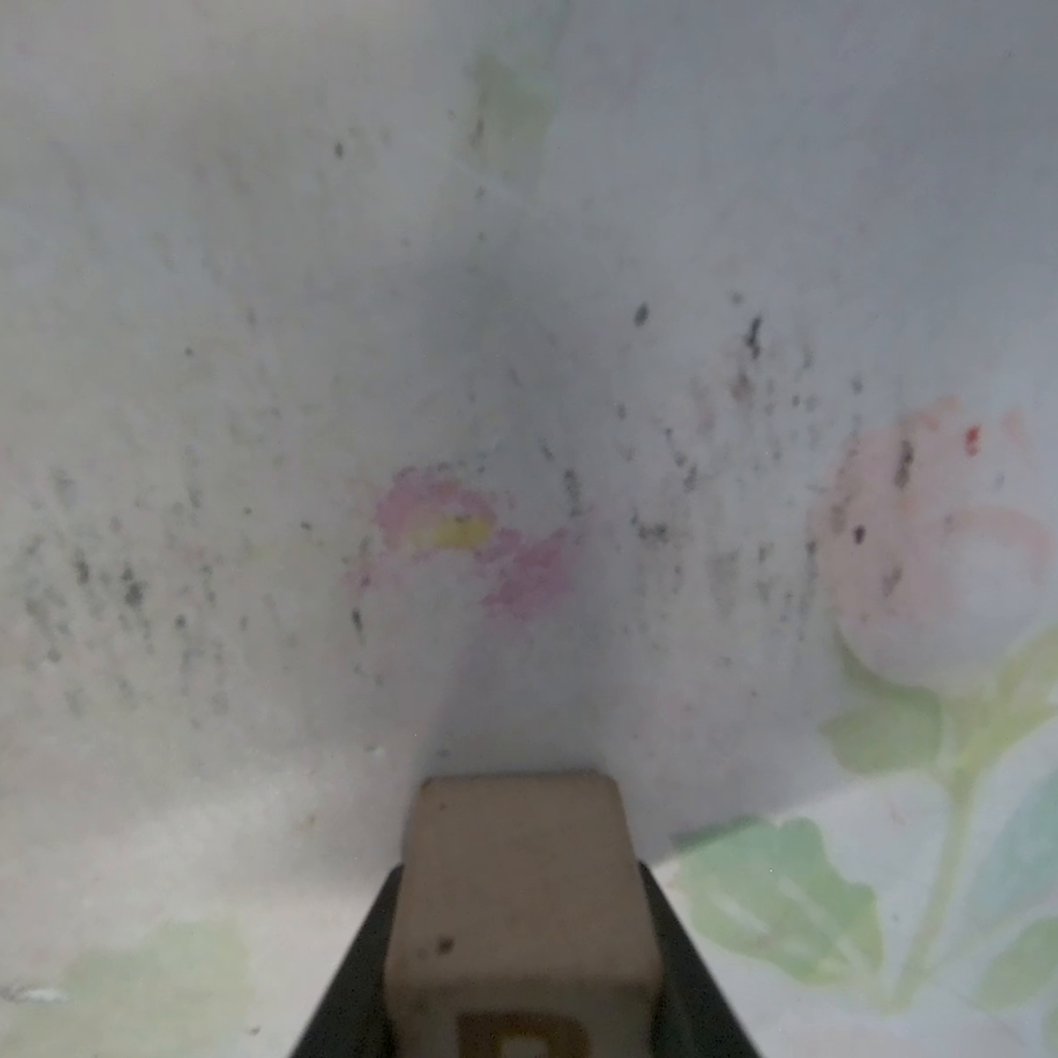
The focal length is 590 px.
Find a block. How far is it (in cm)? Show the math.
Pixel: (524, 957)
Opposite edges: (396, 915), (649, 915)
Size in the image = 649 - 396 = 253 px
True size: about 3.1 cm
Depth = focal length * true size / size in the image = 590 * 3.1 / 253 = 7.2 cm
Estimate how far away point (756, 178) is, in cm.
6.8
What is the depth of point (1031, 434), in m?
0.081
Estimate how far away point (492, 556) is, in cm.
8.1
